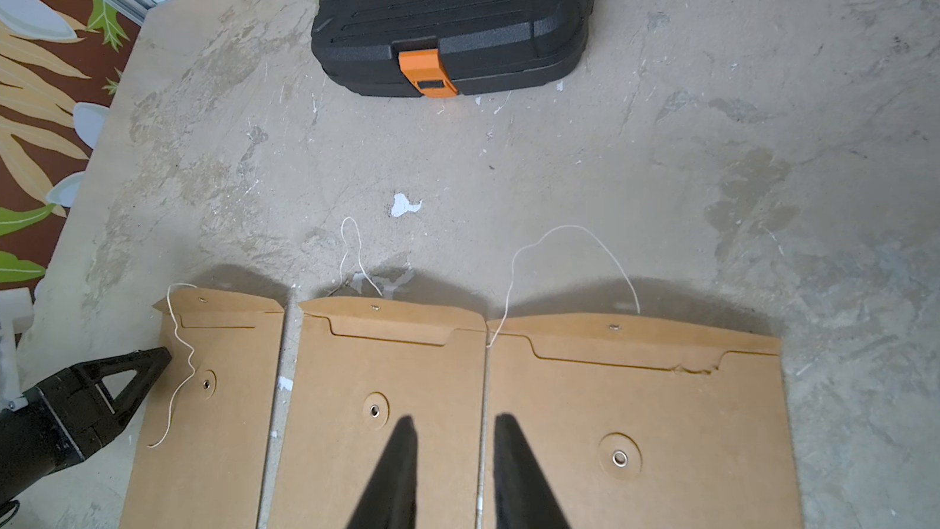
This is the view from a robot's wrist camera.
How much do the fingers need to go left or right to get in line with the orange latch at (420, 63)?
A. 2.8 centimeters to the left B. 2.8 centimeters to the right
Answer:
A
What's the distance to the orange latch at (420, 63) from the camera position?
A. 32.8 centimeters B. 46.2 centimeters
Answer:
A
